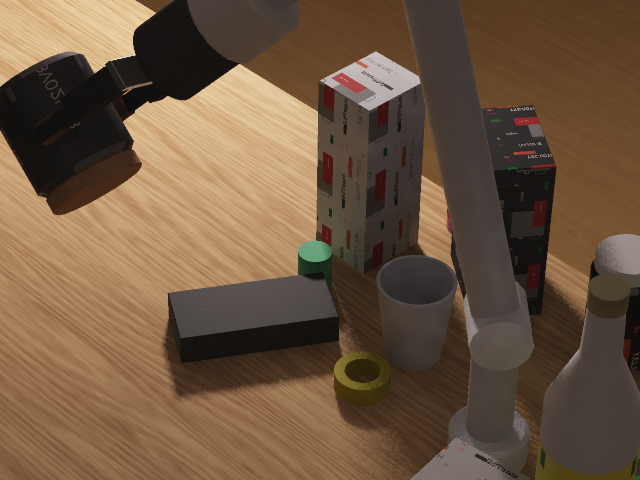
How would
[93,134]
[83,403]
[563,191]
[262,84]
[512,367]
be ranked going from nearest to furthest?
[93,134], [512,367], [83,403], [262,84], [563,191]

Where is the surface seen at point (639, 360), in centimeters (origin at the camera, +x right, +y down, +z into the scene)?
(28.6, 10.8, 184.5)

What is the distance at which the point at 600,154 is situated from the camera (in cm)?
331.7

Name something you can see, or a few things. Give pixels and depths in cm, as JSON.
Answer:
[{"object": "box", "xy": [253, 317], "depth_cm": 186.8}]

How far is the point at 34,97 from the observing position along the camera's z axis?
151.5cm

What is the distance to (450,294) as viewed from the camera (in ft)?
5.942

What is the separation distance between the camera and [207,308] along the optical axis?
1.877 m

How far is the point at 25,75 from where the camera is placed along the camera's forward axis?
4.977 ft

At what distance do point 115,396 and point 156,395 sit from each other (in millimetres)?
36

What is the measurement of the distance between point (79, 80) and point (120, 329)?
421mm

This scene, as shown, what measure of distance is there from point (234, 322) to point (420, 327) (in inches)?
6.76

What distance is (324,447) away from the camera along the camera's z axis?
1.781m

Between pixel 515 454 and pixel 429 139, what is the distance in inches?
64.76

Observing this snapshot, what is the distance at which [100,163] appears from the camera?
4.978 ft

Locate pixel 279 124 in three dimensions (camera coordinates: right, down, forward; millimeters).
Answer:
(-42, -121, 2157)

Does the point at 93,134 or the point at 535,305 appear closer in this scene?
the point at 93,134

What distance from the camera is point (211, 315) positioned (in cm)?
186.9
